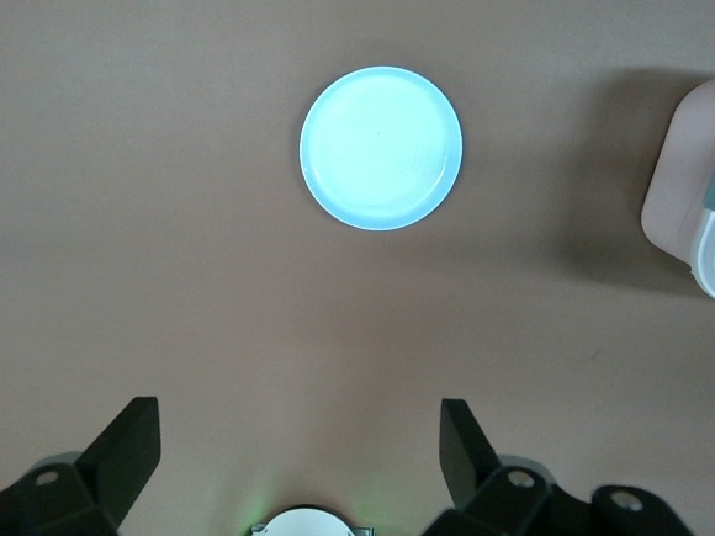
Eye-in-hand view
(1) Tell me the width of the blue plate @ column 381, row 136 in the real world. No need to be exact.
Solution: Around 0.18 m across.
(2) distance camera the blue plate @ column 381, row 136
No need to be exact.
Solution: 0.55 m or so.
